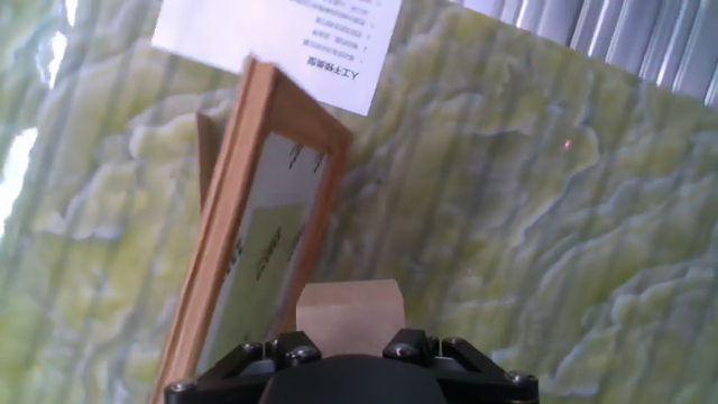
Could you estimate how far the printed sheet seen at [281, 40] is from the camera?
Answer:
475 millimeters
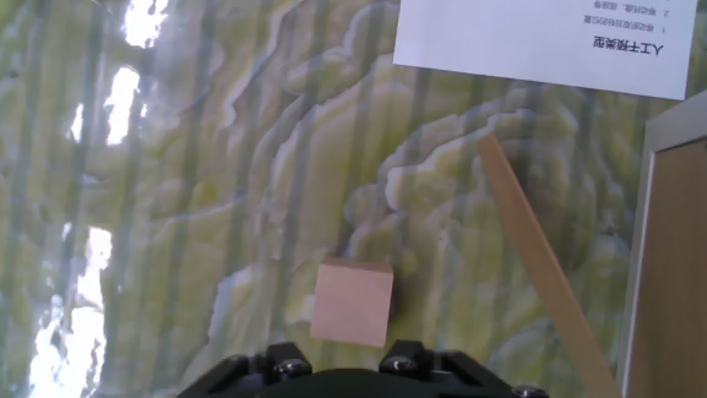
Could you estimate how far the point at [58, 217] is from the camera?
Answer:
402 millimeters
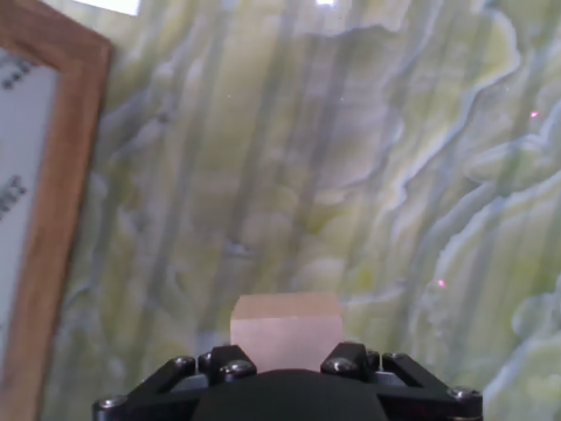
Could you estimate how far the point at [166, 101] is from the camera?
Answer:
334 millimeters
